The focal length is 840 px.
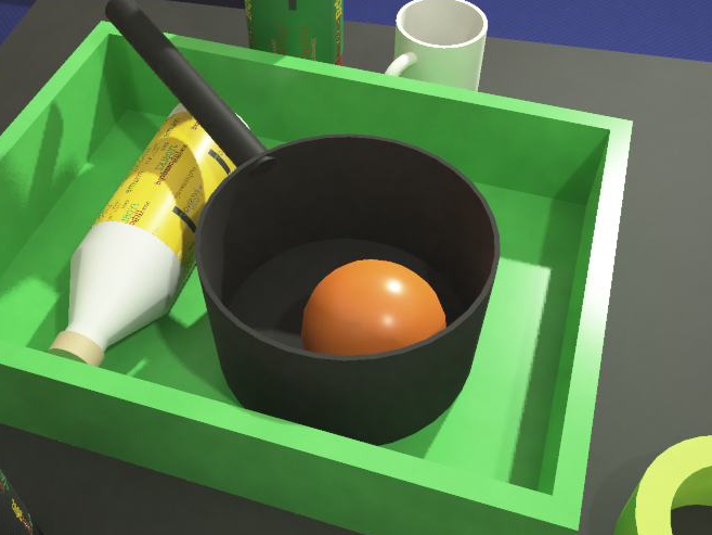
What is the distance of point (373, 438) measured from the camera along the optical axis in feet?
1.57

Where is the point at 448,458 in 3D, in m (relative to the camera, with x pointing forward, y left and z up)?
(0.483, -0.053, -0.110)

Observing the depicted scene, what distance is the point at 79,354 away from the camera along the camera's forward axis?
1.540 feet

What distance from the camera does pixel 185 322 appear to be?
542mm

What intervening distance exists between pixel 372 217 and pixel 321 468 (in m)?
0.21

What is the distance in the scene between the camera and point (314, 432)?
411 mm

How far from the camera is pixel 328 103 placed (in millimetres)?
617

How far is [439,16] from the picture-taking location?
0.67m

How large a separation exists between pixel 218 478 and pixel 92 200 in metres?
0.26

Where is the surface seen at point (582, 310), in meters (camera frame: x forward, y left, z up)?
(0.463, -0.124, -0.024)

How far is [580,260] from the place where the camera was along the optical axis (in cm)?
55.3

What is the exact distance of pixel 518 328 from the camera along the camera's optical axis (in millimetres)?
544

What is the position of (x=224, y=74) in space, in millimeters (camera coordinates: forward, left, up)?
(625, 99, 145)

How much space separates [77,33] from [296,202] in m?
0.34

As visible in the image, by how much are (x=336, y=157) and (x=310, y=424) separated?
171 mm

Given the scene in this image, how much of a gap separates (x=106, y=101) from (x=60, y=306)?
0.605 ft

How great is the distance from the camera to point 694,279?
1.894ft

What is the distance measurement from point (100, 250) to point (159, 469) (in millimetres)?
133
